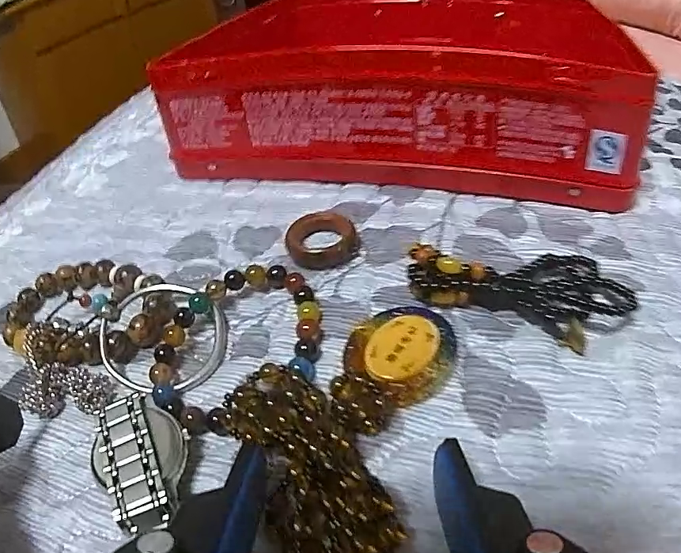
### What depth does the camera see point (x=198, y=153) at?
roughly 24.6 centimetres

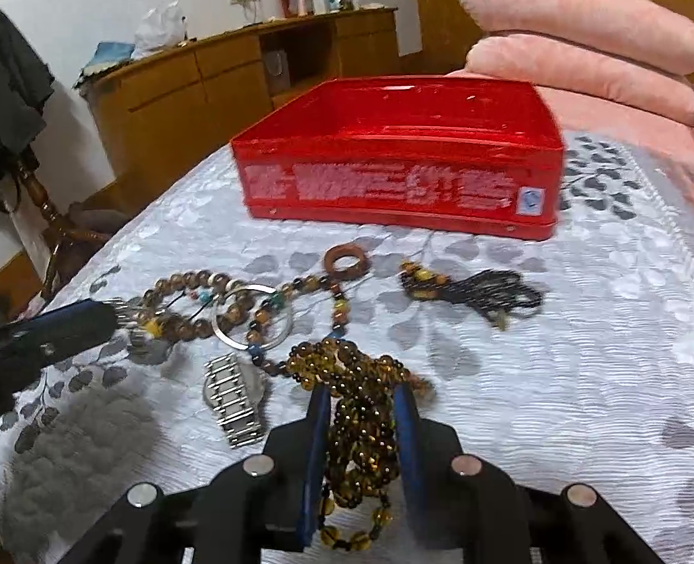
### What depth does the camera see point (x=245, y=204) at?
roughly 30.6 centimetres

